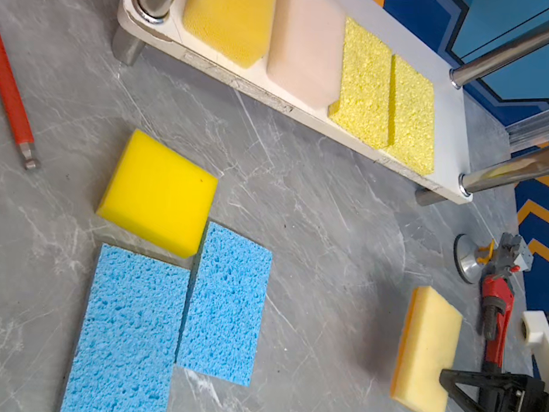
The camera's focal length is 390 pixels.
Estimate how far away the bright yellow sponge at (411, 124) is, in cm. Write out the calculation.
Actual size ≈ 12.2 cm
Edges: (409, 167), (414, 69)
Apparent size = √((414 − 409)² + (167 − 69)²) = 98 px
Distance = focal length × actual size / apparent size = 390 × 12.2 / 98 = 48.6 cm
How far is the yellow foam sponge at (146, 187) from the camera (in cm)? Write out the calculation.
Actual size ≈ 8.3 cm
Edges: (114, 171), (207, 217)
Apparent size = √((207 − 114)² + (217 − 171)²) = 104 px
Distance = focal length × actual size / apparent size = 390 × 8.3 / 104 = 31.1 cm
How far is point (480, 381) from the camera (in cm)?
40.6
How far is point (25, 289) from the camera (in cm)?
27.8
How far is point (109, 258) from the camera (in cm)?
29.9
